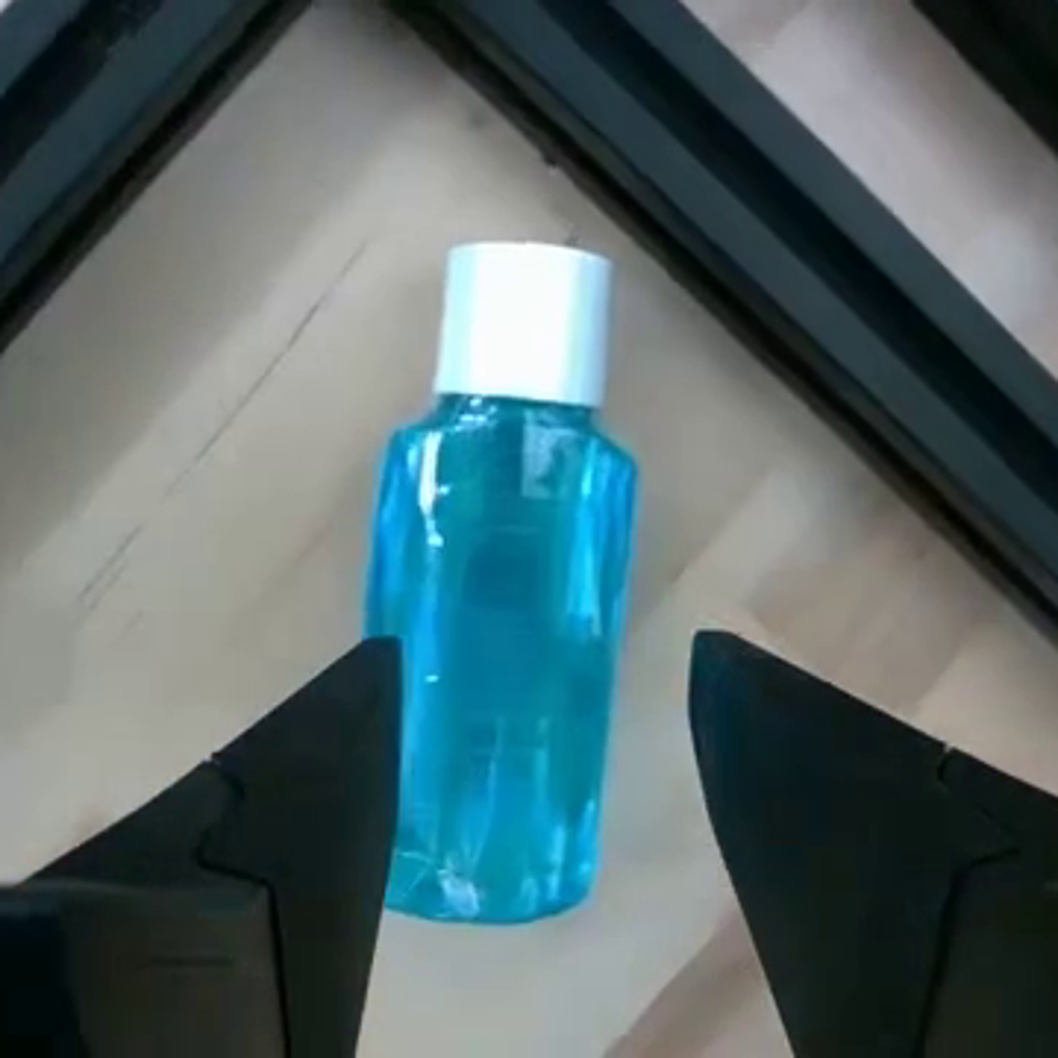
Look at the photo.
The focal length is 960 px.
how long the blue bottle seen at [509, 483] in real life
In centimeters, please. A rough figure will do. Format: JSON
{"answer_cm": 9}
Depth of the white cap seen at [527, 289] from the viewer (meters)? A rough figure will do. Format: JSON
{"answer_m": 0.12}
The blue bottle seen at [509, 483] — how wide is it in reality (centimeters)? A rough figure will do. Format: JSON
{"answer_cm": 3}
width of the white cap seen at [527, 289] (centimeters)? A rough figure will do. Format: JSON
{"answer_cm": 2}
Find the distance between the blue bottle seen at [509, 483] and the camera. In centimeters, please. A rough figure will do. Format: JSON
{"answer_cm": 12}
